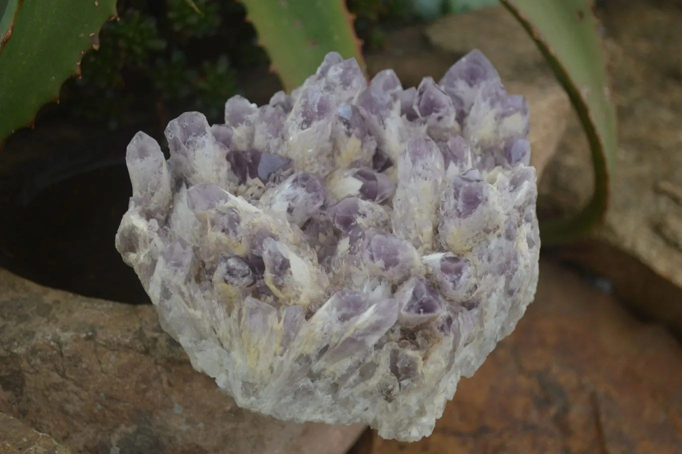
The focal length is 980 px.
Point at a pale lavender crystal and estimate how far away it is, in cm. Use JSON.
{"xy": [340, 242], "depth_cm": 32.7}
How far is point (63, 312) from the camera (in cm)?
37.7
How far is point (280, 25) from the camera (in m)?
0.410
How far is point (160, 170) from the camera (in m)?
0.331
